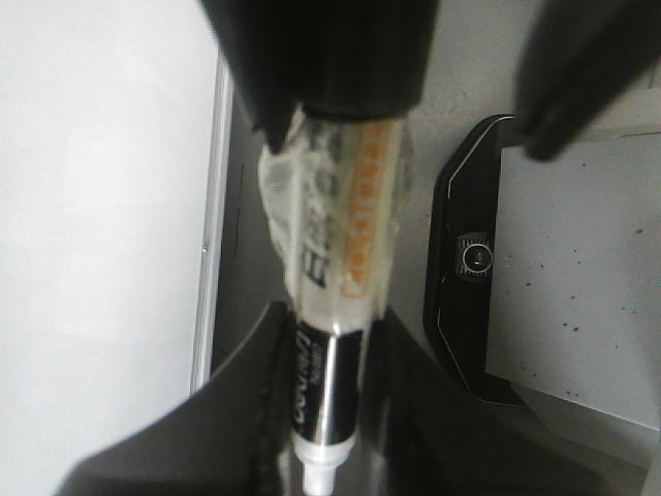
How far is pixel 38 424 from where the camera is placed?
0.971 feet

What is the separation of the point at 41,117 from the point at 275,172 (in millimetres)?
260

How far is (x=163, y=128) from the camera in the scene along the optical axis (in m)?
0.35

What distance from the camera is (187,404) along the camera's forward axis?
75 mm

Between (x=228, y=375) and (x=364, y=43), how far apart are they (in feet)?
0.18

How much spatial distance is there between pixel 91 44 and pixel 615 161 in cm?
53.4

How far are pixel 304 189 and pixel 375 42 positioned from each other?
2.6cm

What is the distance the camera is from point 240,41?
6.6cm

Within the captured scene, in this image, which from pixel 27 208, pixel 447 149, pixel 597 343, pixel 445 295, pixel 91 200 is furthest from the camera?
pixel 447 149

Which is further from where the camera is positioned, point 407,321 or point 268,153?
point 407,321

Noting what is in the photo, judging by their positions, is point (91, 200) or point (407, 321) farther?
point (407, 321)

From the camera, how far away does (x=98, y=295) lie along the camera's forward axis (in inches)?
12.65

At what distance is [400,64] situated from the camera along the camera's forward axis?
0.07 meters

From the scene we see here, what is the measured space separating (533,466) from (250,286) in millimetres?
1041

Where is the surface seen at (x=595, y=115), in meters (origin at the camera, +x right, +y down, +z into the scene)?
(0.034, -0.014, 0.065)

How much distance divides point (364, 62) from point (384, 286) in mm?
44

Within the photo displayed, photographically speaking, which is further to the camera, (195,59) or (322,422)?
(195,59)

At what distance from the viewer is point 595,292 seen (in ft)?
1.92

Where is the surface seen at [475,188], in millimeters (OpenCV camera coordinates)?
(260, -66, 917)

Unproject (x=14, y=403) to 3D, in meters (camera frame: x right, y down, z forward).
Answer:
(-0.177, 0.100, 0.285)

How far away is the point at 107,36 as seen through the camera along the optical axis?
31.7 centimetres

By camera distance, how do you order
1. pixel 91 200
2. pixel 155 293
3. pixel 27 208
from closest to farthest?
pixel 27 208 < pixel 91 200 < pixel 155 293

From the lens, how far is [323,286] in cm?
8.9
